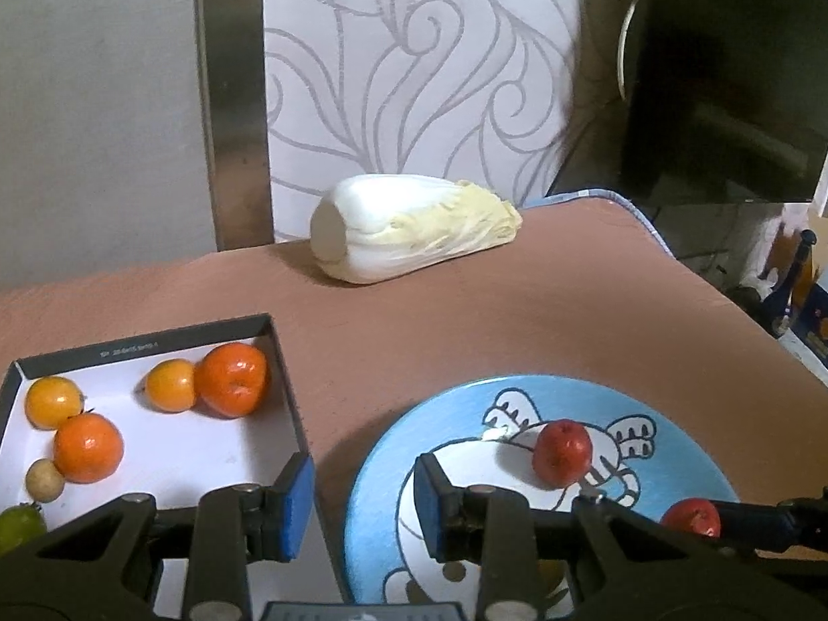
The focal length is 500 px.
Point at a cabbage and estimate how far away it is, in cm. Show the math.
Position in the image: (413, 237)
Endpoints: (398, 174), (426, 267)
Span in the image = sqrt((426 - 398)^2 + (267 - 174)^2) = 97 px
Real span ≈ 7.9 cm
Depth = focal length * real span / span in the image = 500 * 7.9 / 97 = 40.7 cm
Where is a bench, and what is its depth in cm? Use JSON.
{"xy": [600, 332], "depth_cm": 36.4}
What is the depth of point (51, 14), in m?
0.285
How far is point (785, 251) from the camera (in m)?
1.069
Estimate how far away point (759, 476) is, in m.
0.246
